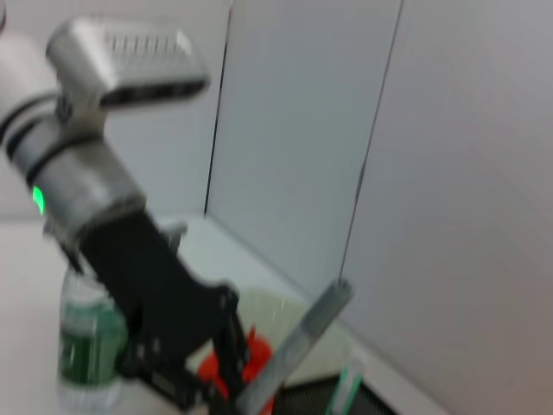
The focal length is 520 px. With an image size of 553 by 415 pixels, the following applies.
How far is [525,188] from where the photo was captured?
0.48 m

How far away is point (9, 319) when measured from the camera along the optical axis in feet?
1.94

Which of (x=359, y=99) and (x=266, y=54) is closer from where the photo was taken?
(x=359, y=99)

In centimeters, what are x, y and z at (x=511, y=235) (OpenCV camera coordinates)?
(21.5, 2.5, 49.7)

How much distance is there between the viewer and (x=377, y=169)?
63.3cm

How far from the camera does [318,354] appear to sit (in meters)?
0.57

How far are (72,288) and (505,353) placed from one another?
15.80 inches

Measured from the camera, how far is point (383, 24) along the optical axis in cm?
62.1

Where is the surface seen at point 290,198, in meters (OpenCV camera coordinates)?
(0.012, -0.016, 0.782)

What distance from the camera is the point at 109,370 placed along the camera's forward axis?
46.5 cm

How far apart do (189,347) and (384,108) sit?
16.59 inches

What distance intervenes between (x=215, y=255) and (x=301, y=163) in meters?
0.22

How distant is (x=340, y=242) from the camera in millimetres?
694

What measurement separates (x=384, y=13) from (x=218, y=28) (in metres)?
0.37

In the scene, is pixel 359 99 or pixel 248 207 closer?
pixel 359 99

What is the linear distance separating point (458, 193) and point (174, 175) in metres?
0.56

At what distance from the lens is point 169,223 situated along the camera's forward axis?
94.5 cm

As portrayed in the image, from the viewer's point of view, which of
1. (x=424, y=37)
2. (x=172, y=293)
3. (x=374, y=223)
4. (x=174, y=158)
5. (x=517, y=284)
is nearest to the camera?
(x=172, y=293)

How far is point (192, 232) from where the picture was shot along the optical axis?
925mm

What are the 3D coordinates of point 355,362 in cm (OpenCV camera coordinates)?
(5.5, 11.6, 39.5)

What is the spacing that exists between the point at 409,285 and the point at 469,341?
89 millimetres

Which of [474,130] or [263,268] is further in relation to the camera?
[263,268]

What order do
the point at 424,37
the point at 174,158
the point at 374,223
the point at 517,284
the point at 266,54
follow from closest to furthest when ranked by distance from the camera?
1. the point at 517,284
2. the point at 424,37
3. the point at 374,223
4. the point at 266,54
5. the point at 174,158
